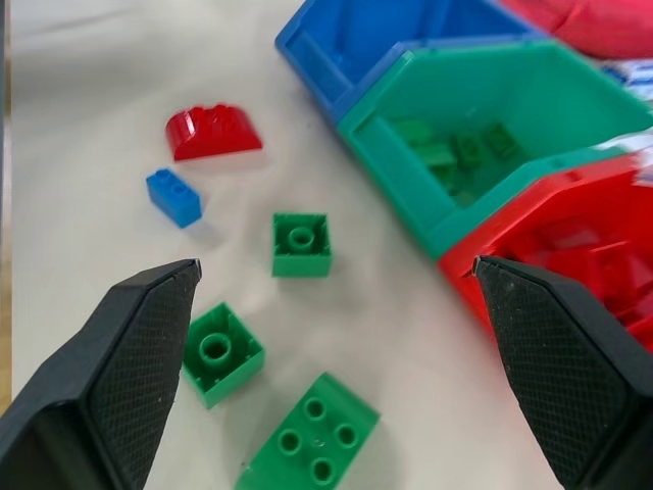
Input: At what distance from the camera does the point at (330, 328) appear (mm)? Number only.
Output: 205
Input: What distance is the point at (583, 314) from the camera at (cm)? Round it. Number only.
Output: 7
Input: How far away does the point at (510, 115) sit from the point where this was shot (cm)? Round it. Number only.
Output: 31
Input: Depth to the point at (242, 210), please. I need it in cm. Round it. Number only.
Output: 25
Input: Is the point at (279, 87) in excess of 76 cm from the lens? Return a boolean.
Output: false
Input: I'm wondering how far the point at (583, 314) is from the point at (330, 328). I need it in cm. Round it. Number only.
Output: 15
